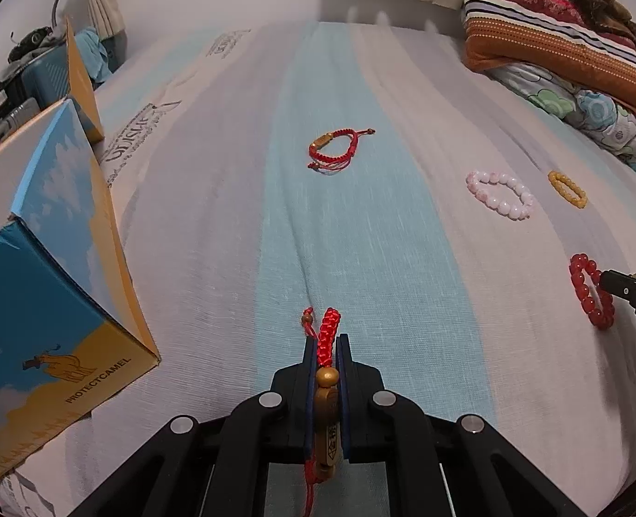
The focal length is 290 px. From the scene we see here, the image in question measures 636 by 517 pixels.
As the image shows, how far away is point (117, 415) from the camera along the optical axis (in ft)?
0.381

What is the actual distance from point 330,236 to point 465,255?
10.1 centimetres

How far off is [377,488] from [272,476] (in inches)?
2.11

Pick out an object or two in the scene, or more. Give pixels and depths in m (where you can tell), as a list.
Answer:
- striped bed sheet (217, 252): 0.188 m
- striped pillow (583, 58)
- gold charm (326, 391): 0.094 m

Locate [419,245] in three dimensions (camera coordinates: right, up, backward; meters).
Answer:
(0.072, 0.010, -0.195)

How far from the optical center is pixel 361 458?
6.1 centimetres

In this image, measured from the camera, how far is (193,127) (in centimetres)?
31.9

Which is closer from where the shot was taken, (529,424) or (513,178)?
(529,424)

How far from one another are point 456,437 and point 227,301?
14.3cm

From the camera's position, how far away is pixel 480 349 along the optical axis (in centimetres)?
15.0

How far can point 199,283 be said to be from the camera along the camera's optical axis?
17.3cm

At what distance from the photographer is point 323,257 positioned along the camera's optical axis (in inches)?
7.36

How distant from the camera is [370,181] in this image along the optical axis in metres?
0.237

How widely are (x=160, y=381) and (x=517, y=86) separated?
985 mm

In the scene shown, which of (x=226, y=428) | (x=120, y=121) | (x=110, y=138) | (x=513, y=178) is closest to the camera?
(x=226, y=428)

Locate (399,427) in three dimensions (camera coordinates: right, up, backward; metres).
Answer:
(0.021, -0.043, -0.061)

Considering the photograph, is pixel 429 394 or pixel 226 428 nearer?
pixel 226 428

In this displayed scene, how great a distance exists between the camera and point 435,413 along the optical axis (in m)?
0.130
